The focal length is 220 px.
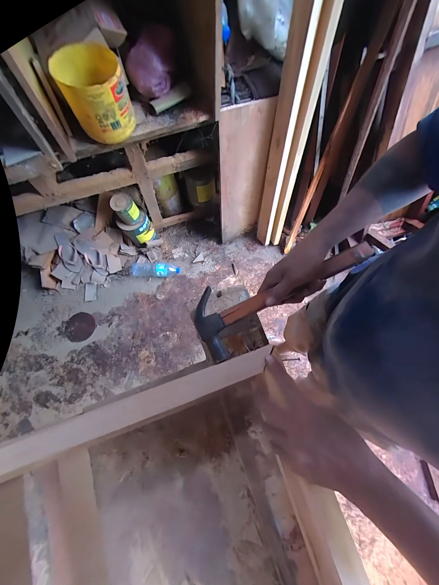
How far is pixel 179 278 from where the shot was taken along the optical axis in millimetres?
1277

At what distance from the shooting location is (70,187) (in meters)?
0.933

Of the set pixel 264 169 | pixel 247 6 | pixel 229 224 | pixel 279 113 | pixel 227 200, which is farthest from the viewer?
pixel 229 224

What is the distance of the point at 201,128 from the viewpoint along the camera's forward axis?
808 mm

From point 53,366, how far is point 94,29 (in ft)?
4.414

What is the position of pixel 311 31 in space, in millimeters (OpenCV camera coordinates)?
(288, -821, 684)

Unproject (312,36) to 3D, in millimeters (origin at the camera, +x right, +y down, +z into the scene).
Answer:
(300, -825, 703)

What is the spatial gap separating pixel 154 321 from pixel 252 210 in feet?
2.739

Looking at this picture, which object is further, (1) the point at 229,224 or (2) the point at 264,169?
(1) the point at 229,224

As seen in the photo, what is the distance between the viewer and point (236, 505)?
14.06 inches

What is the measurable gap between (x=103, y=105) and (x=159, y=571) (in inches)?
38.19

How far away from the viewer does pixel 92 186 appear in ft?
3.075

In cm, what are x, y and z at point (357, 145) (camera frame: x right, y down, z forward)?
(59.4, -63.1, 93.7)

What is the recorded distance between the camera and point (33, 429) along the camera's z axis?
1.034 meters

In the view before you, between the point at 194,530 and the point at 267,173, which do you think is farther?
the point at 267,173

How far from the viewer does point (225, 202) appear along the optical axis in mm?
1148

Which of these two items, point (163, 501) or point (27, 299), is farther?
point (27, 299)

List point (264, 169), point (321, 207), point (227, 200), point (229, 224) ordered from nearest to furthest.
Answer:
point (264, 169) → point (227, 200) → point (229, 224) → point (321, 207)

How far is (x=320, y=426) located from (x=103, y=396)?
3.800 ft

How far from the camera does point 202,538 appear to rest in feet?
1.135

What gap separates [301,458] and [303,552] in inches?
7.72

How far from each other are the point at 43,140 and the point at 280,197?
100.8 centimetres

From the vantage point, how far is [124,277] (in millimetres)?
1303
